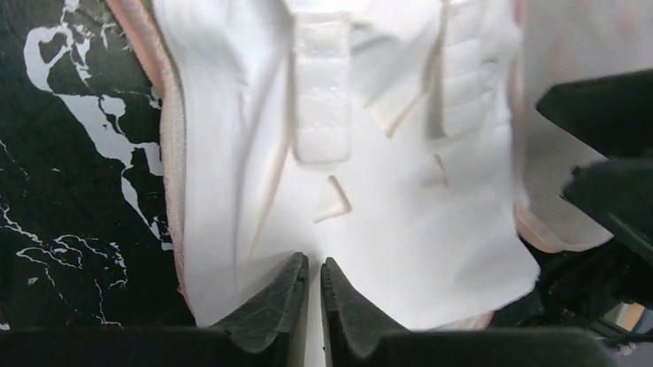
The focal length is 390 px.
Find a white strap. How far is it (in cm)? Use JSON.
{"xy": [322, 19], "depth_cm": 11.7}
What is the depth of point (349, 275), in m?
0.164
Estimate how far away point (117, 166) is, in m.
0.145
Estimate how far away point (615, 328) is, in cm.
33.2
